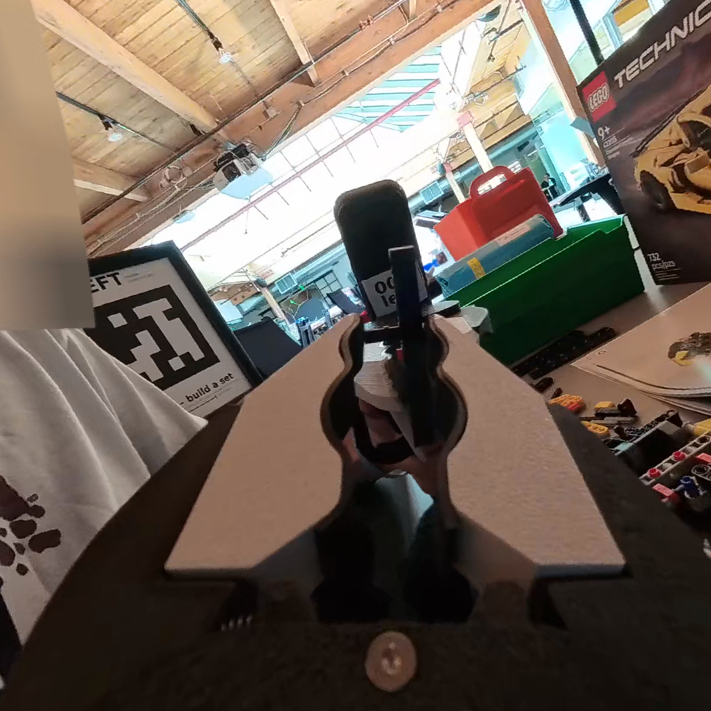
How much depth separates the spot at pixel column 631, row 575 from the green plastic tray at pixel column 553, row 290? 0.48m
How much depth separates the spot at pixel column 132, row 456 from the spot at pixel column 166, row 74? 3.77m
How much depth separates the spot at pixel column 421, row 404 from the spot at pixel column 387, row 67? 4.74m
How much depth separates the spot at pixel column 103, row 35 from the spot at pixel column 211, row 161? 1.91m
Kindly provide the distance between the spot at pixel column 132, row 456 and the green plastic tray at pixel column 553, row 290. 0.49m
